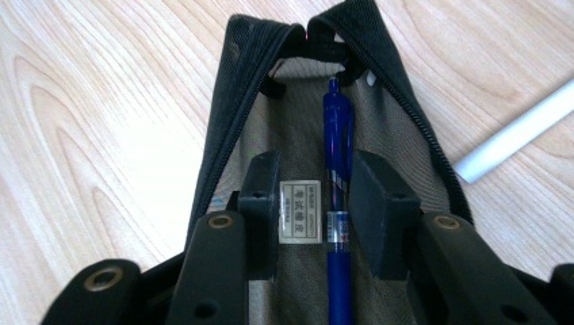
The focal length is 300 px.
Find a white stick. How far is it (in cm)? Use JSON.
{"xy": [555, 107], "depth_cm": 14.9}
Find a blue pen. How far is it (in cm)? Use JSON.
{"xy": [337, 104], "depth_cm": 15.8}
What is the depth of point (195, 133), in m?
0.179
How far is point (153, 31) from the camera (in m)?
0.197
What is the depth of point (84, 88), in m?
0.195
